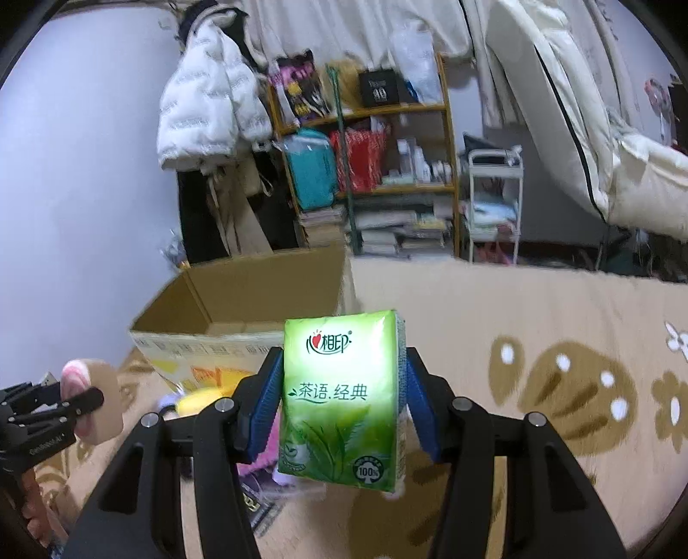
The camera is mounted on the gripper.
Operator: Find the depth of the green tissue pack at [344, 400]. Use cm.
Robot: 9.0 centimetres
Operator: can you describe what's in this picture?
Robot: a black gripper holds a green pack over a beige bedspread with brown paw prints, with an open cardboard box, a second gripper, hanging coats and cluttered shelves around it.
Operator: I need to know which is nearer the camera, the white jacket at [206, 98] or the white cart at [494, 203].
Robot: the white jacket
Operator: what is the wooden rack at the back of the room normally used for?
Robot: it's used for storing things on its shelves.
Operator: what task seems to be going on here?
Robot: picking up a tissue pack
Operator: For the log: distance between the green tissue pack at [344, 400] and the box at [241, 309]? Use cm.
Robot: 31.9 centimetres
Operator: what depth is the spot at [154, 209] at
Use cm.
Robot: 99.6 centimetres
